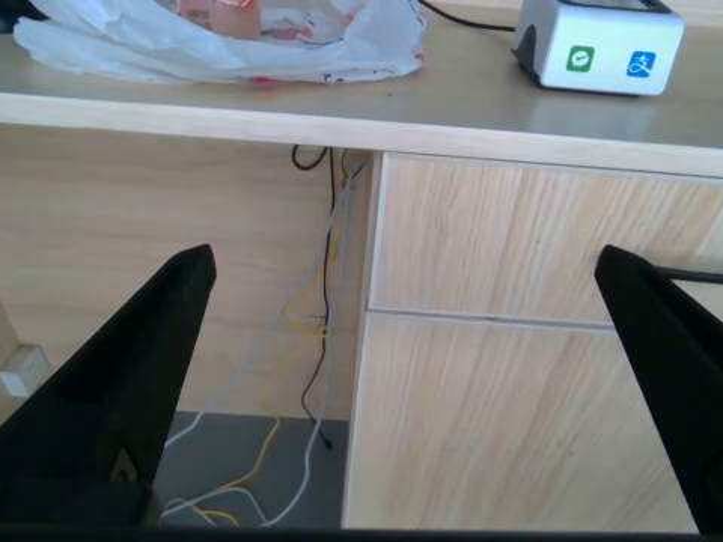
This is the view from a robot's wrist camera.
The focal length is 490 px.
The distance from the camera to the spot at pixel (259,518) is 101.3 cm.
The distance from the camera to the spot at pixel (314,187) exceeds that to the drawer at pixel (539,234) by 48.6 cm.
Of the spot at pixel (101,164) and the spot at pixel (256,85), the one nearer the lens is the spot at pixel (256,85).
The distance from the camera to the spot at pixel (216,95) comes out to 31.2 cm.
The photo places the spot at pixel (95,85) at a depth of 31.4 cm.
